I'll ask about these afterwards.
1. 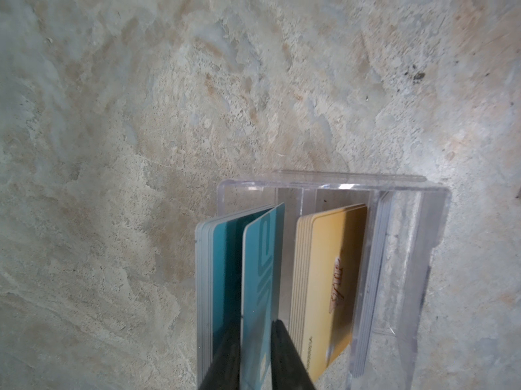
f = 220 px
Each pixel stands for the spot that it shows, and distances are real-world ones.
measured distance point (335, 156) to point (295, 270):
8.2 cm
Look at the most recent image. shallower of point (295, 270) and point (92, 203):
Point (295, 270)
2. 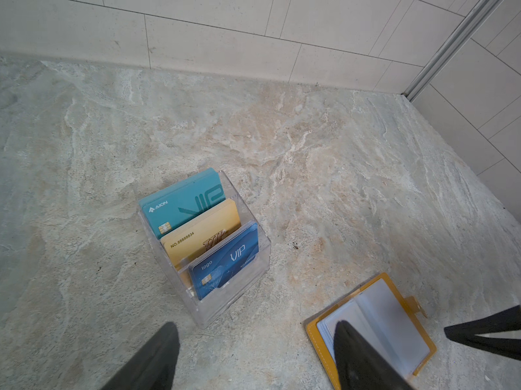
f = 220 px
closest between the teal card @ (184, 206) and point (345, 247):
The teal card @ (184, 206)
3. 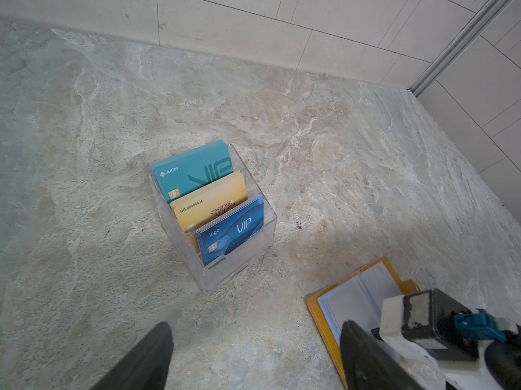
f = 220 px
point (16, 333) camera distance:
16.9 cm
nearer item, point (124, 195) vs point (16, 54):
Point (124, 195)
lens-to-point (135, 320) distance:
19.9 cm
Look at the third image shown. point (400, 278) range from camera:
32.9 cm
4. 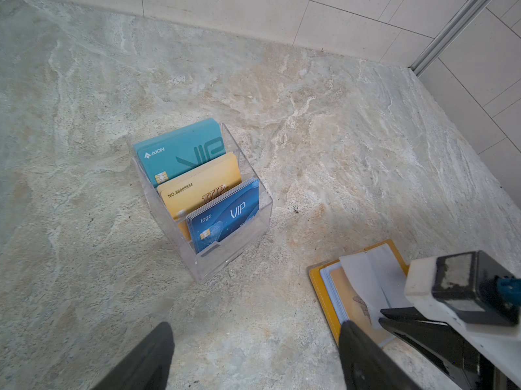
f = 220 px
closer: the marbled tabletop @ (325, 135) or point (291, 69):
The marbled tabletop @ (325, 135)
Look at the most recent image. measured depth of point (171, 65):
36.7 cm
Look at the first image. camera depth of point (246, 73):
14.5 cm
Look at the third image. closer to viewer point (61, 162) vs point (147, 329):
Point (147, 329)
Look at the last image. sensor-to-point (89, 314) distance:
18.1 cm
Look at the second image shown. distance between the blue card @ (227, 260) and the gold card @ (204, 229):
4.1 cm
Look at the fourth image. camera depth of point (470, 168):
54.2 cm
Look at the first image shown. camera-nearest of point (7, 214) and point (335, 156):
Point (335, 156)
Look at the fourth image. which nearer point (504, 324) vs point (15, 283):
Point (504, 324)
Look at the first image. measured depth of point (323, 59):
13.9 cm
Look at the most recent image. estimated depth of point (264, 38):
53.2 cm
